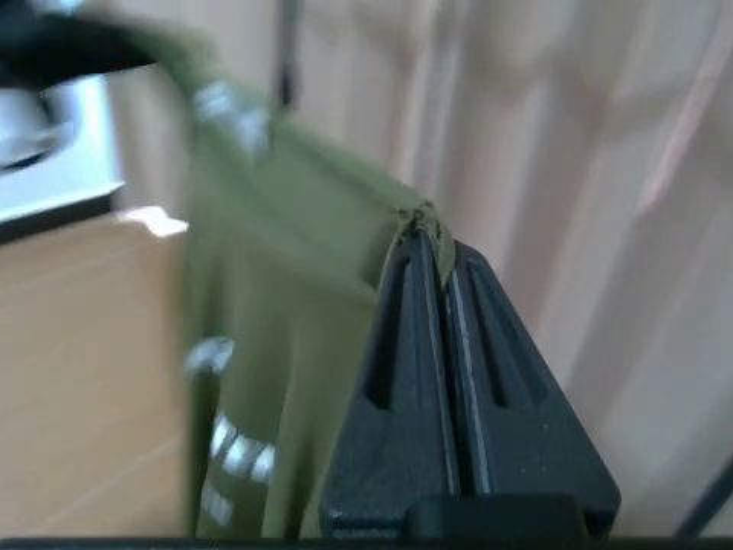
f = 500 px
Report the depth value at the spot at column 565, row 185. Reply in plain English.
Seen from the camera, the spot at column 565, row 185 lies at a depth of 0.740 meters.
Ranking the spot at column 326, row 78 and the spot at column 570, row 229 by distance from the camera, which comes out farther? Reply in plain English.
Of the pair the spot at column 326, row 78 and the spot at column 570, row 229, the one farther out is the spot at column 326, row 78.
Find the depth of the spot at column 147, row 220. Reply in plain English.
From the viewpoint of this photo, the spot at column 147, row 220 is 1.703 meters away.
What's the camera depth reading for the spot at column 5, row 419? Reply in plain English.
In this image, the depth of the spot at column 5, row 419 is roughly 1.191 meters.
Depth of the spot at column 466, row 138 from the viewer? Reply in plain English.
The camera sees the spot at column 466, row 138 at a depth of 0.801 meters.
